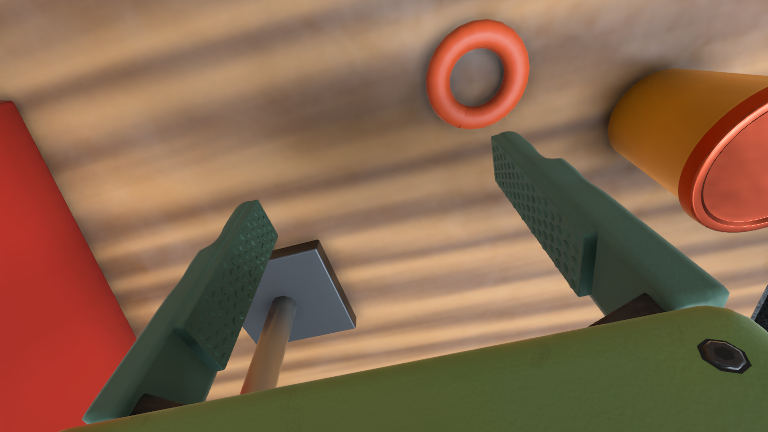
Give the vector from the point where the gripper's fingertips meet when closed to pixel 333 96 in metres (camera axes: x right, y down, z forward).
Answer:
(-0.032, -0.071, 0.079)

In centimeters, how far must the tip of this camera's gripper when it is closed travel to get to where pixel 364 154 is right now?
10.9

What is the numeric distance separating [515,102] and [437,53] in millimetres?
62

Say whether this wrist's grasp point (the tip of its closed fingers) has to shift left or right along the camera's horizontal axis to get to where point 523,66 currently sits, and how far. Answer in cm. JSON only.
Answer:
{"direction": "right", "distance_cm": 9.2}

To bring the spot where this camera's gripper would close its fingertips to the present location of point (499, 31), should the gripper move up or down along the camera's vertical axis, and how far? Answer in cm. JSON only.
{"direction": "up", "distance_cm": 9.9}

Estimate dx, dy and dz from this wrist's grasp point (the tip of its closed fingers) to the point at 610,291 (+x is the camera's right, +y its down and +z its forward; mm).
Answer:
(57, 29, -70)

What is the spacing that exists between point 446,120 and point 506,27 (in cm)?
6.3

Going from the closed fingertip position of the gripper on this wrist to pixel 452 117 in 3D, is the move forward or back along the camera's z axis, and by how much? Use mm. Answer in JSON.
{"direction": "forward", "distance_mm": 75}

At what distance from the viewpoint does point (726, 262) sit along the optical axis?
31.9cm

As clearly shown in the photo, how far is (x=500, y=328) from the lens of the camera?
1.194 ft

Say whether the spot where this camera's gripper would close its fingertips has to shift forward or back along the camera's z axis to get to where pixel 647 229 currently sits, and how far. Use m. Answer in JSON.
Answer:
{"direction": "back", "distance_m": 0.074}

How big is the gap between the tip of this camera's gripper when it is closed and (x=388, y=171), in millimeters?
114

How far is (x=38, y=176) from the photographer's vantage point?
239 mm

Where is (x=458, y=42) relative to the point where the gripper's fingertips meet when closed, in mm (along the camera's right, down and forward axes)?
(49, -93, 50)

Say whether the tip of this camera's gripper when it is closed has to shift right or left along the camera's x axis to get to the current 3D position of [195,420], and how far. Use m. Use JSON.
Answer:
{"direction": "left", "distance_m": 0.025}

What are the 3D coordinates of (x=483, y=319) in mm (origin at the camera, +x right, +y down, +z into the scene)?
(109, 113, 355)

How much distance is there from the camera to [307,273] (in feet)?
0.958

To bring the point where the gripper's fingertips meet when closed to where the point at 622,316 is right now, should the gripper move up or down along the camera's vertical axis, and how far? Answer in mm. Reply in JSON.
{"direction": "down", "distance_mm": 30}

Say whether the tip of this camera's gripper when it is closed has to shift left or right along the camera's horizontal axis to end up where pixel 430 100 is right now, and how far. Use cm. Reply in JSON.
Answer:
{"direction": "right", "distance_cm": 3.5}

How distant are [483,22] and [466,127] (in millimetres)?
63
